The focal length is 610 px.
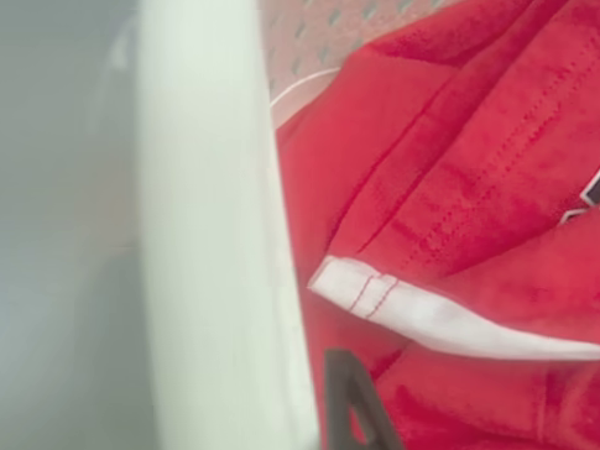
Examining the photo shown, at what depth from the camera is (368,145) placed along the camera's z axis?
204 millimetres

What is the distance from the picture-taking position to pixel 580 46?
181mm

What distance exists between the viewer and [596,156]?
17.9 centimetres

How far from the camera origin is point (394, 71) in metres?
0.209

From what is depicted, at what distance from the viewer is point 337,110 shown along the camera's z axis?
21.3 cm

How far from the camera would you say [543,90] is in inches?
7.08

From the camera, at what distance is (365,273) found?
0.177m
